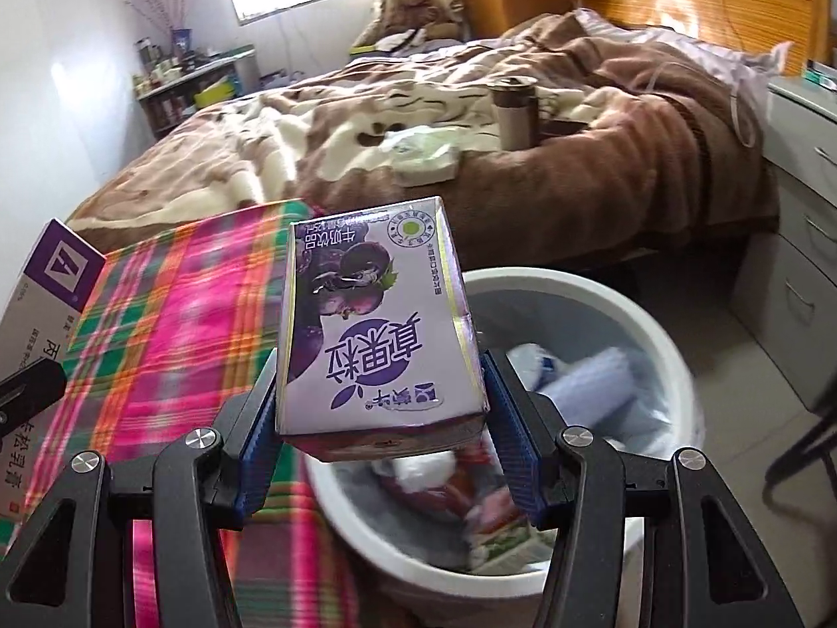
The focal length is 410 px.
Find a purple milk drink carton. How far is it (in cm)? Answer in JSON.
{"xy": [379, 373], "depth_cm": 9.4}
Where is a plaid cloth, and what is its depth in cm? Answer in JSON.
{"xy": [177, 331], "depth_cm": 34.8}
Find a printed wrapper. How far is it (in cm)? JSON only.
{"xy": [62, 270], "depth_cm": 13.4}
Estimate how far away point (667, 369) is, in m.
0.200
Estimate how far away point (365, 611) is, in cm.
16.5
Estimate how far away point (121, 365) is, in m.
0.323
